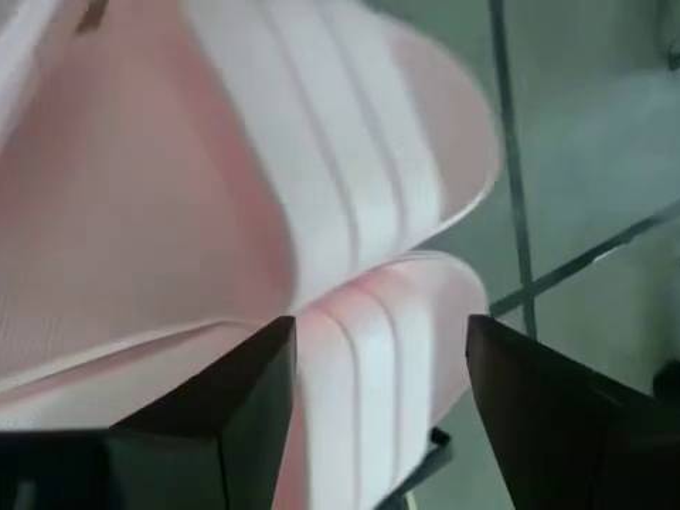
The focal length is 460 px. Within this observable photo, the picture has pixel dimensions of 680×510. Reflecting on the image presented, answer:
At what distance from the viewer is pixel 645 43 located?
2.109 metres

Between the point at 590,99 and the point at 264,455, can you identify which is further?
the point at 590,99

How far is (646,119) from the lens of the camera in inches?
87.37

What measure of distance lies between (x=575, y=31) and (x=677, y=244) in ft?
4.828

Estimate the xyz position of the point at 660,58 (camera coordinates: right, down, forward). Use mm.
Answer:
(1568, -959, 2201)

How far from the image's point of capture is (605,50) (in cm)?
196.1

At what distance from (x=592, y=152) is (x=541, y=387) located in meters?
2.292

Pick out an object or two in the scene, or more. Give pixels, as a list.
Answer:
- ribbed strap [370,360]

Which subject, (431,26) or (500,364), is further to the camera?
(431,26)

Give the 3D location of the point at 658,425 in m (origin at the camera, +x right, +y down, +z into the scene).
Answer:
(0.041, 0.022, 0.058)

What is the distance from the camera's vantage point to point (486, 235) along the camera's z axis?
1.749 metres

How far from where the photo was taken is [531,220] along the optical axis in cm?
187.5

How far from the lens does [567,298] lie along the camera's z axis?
208.6 centimetres

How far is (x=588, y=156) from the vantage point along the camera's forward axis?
201.3 centimetres

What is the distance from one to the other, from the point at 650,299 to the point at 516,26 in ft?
5.711

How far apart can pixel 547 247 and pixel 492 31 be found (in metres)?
0.910

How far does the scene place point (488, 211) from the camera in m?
1.732

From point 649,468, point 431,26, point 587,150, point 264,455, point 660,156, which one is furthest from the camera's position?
point 660,156
